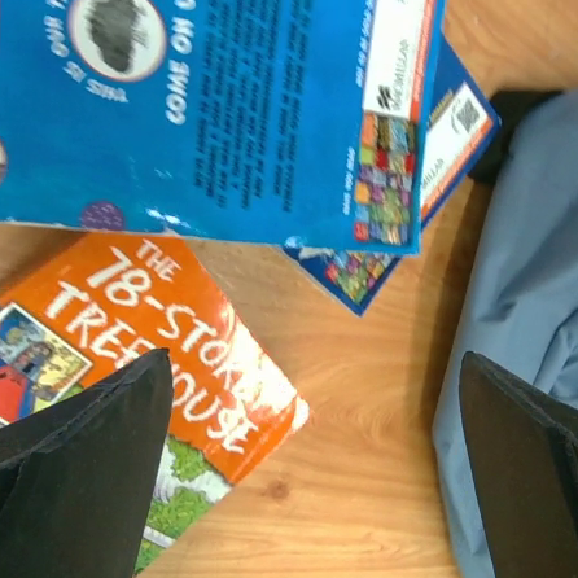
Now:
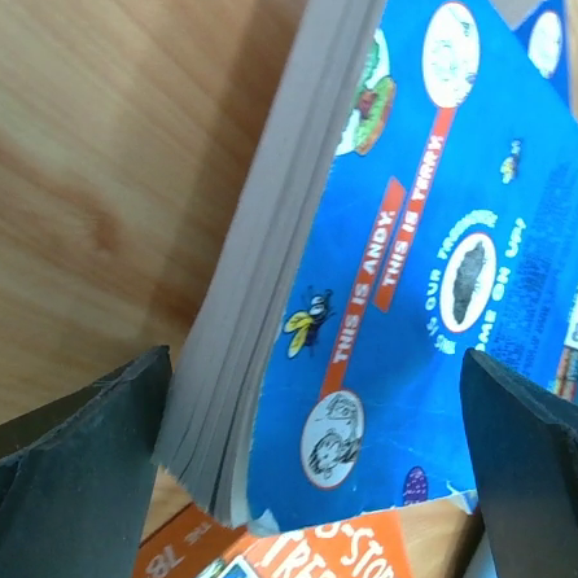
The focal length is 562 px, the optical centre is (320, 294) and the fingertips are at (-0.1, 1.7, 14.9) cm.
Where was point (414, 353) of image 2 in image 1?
[55, 94]
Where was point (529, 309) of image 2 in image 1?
[258, 64]
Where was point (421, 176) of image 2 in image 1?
out of view
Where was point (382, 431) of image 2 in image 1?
[37, 162]
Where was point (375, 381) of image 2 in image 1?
[6, 116]
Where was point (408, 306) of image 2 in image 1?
[25, 50]
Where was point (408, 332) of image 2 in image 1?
[38, 74]
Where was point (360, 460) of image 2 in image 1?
[8, 181]
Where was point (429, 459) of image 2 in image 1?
[124, 198]
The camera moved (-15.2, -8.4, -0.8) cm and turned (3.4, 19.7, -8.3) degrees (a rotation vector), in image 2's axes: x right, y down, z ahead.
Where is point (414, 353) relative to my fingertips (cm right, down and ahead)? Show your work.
In image 1: (55, 94)
Lens distortion: small
Corrected for the turn = (55, 94) rotated by (-3.4, -19.7, 8.3) degrees = (-186, 25)
Disparity in x = -186 - 414 = -600 px
Pixels from centre = -186 - 320 = -506 px
Depth = (focal length * move right - pixels from centre * move ahead) / disparity = (562 * (-15.2) - (-506) * (-0.8)) / (-600) = (-8542.4 - 404.8) / (-600) = -8947.2 / (-600) = 14.9 cm
Right of the camera = (x - centre x) * depth / focal length = (414 - 320) * 14.9 / 562 = 2.5 cm
Down from the camera = (y - centre y) * depth / focal length = (353 - 294) * 14.9 / 562 = 1.6 cm
Offset = (right, down, depth) - fingertips = (2.5, 1.6, 14.9) - (-0.1, 1.7, 14.9) = (2.6, -0.1, 0.0) cm
Between the fingers? maybe
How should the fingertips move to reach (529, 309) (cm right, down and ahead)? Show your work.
In image 1: (258, 64)
Lens distortion: small
Corrected for the turn = (258, 64) rotated by (-3.4, -19.7, 8.3) degrees = (87, 61)
Disparity in x = 87 - 529 = -442 px
Pixels from centre = 87 - 320 = -233 px
Depth = (focal length * move right - pixels from centre * move ahead) / disparity = (562 * (-15.2) - (-233) * (-0.8)) / (-442) = (-8542.4 - 186.4) / (-442) = -8728.8 / (-442) = 19.7 cm
Right of the camera = (x - centre x) * depth / focal length = (529 - 320) * 19.7 / 562 = 7.3 cm
Down from the camera = (y - centre y) * depth / focal length = (309 - 294) * 19.7 / 562 = 0.5 cm
Offset = (right, down, depth) - fingertips = (7.3, 0.5, 19.7) - (-0.1, 1.7, 14.9) = (7.4, -1.2, 4.8) cm
Between the fingers? no
